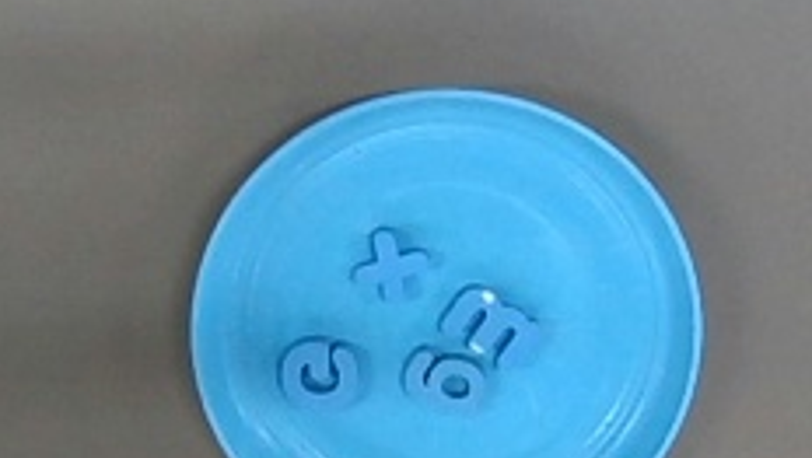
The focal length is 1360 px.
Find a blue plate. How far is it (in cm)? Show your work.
Location: (446, 298)
Endpoints: (194, 332), (701, 332)
Size in the image = 701 - 194 = 507 px
Actual size ≈ 19.6 cm
Depth = focal length · actual size / size in the image = 1360 · 19.6 / 507 = 52.6 cm
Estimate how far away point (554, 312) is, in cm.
54.1
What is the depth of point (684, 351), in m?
0.527
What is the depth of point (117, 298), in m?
0.542
